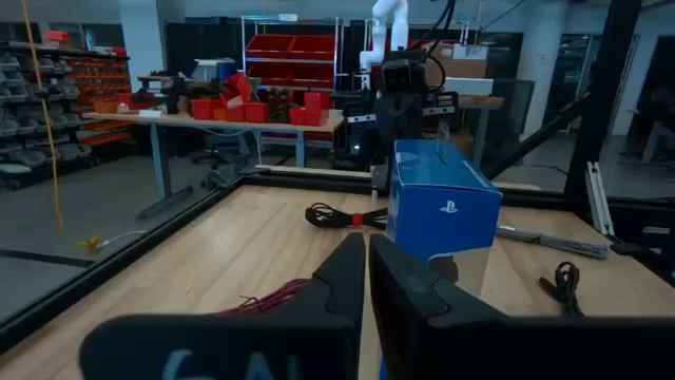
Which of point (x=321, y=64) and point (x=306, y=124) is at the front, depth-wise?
Of the two, point (x=321, y=64) and point (x=306, y=124), the one nearest the camera is point (x=306, y=124).

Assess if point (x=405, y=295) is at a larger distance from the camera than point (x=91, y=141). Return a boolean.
false

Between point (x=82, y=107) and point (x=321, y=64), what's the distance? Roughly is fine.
The straight-line distance between point (x=82, y=107) and point (x=321, y=64) is 3.0 meters.

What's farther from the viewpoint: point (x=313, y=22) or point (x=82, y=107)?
Comparing point (x=313, y=22) with point (x=82, y=107), the object at greater depth is point (x=313, y=22).

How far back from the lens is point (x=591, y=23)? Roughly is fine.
The range from the camera to point (x=591, y=23) is 4.5 meters.

